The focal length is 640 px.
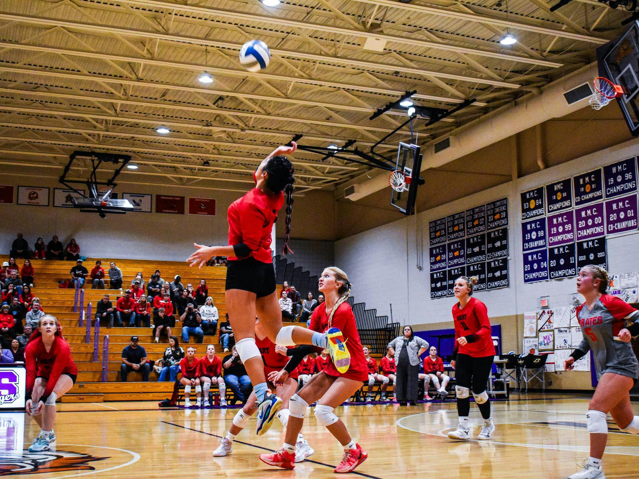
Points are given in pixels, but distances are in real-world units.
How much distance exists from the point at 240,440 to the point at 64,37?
1253cm

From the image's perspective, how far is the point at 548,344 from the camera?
18.2 meters

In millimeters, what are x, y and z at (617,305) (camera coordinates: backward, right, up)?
(-4597, 2131, -470)

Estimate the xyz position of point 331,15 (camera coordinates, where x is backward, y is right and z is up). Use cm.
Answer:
(-1442, 27, 507)

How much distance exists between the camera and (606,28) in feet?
49.8

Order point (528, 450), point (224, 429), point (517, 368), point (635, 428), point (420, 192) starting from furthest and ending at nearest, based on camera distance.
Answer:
point (420, 192)
point (517, 368)
point (224, 429)
point (528, 450)
point (635, 428)

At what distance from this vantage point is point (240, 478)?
431 cm

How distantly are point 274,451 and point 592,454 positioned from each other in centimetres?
293

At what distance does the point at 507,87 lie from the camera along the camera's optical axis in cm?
1738

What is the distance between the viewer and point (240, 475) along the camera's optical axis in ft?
14.6

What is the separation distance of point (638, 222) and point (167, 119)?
45.4 feet

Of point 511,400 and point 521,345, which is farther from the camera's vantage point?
point 521,345

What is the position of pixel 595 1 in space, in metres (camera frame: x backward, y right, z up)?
(-13.32, 5.72, 4.94)

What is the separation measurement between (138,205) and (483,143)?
1478 cm

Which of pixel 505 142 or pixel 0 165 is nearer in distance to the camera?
pixel 505 142

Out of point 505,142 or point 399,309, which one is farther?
point 399,309

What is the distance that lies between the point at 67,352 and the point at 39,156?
21.6 m

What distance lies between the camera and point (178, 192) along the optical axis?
27579mm

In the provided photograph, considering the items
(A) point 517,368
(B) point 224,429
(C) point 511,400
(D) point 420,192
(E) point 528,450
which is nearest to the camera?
(E) point 528,450

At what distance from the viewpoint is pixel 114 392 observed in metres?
16.4

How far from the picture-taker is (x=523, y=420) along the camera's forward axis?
31.8ft

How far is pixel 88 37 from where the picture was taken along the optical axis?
15.8 metres

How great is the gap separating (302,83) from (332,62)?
7.74 ft
